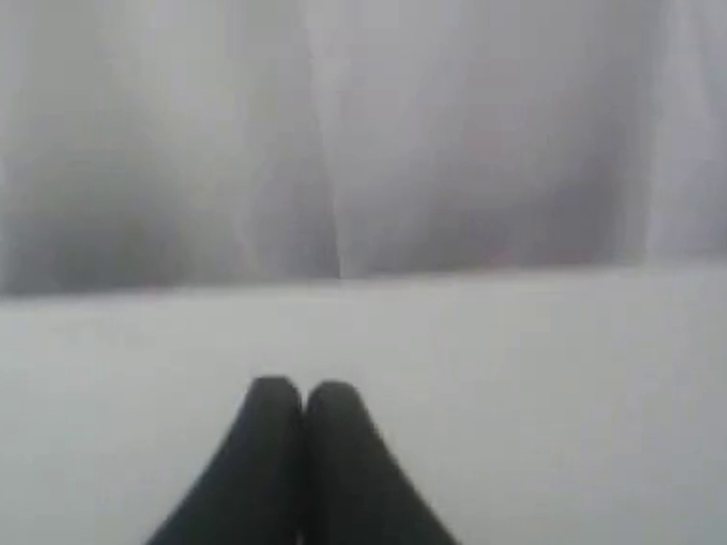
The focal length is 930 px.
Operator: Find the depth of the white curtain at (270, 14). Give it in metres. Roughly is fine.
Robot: About 0.61 metres
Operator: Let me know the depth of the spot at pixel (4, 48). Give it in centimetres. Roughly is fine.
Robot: About 61 centimetres
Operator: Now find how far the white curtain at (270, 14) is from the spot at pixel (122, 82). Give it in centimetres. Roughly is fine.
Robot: About 12 centimetres
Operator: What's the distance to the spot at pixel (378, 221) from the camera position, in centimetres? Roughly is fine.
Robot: About 73 centimetres
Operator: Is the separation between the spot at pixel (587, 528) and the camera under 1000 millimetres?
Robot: Yes
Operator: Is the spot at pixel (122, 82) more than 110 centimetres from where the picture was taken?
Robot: No
